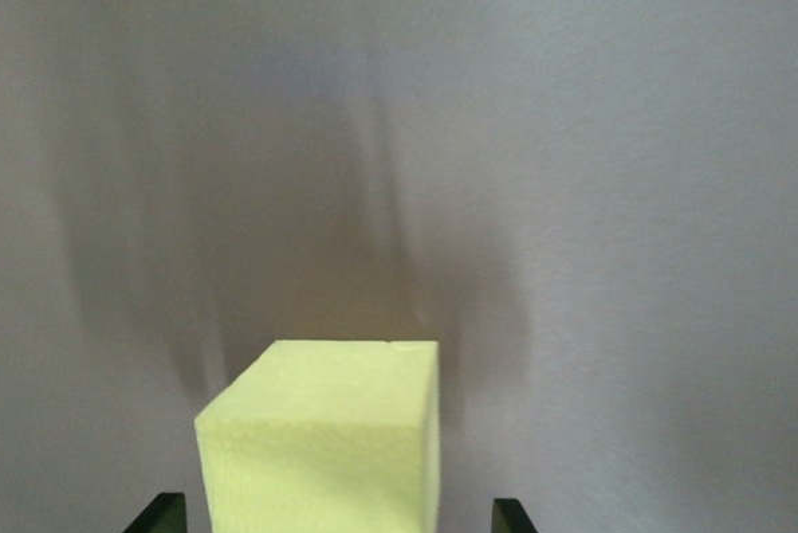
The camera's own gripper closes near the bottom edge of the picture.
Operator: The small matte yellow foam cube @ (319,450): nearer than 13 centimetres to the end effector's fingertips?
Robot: yes
